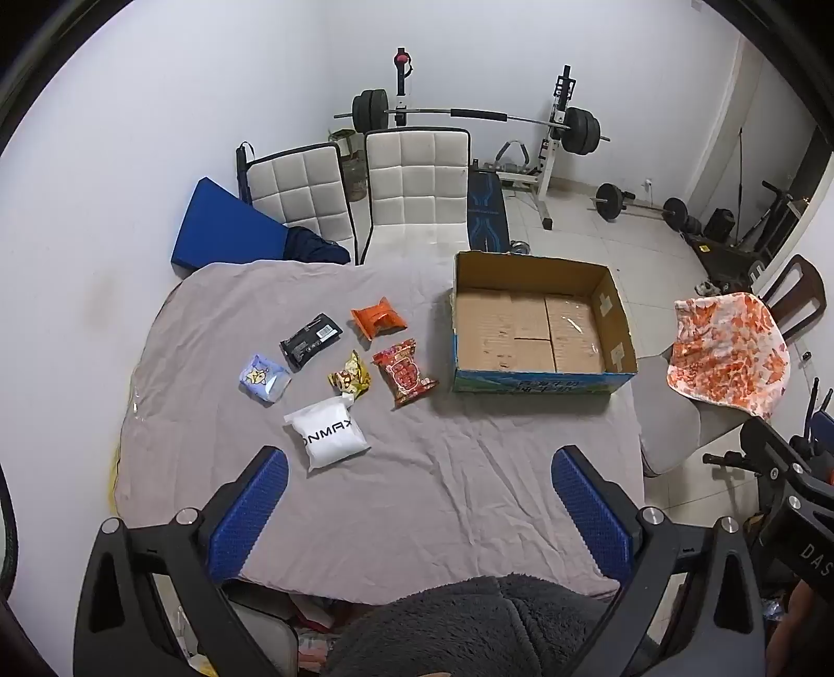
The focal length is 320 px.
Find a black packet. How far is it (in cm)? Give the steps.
Position in the image: (322, 332)
Edges: (286, 358), (333, 322)
Size in the image = √((333 - 286)² + (358 - 322)²) = 59 px
Physical size ≈ 12.0 cm
Distance from the camera = focal length × physical size / size in the image = 320 × 12.0 / 59 = 65.1 cm
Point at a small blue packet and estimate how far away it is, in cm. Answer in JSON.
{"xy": [265, 379], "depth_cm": 56.4}
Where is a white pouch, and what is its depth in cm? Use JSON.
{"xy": [331, 436], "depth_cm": 48.4}
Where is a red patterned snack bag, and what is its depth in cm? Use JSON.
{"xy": [397, 363], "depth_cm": 57.8}
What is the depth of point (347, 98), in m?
1.586
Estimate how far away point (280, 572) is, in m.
0.409
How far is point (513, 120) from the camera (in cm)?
167.7
